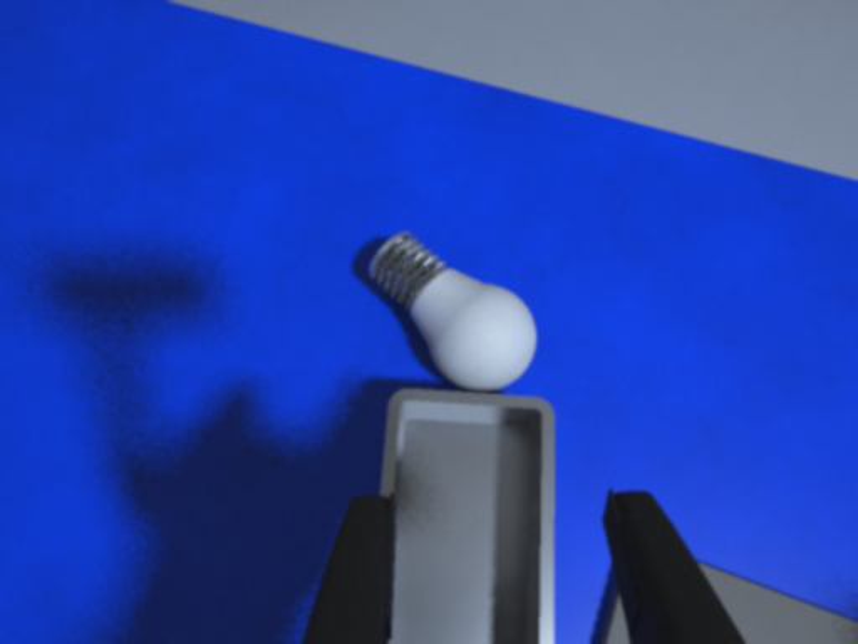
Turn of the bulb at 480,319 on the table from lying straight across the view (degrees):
44
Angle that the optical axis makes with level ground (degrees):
70
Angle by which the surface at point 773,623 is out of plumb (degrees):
90
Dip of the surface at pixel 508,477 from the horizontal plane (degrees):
0
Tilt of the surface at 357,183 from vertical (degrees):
90
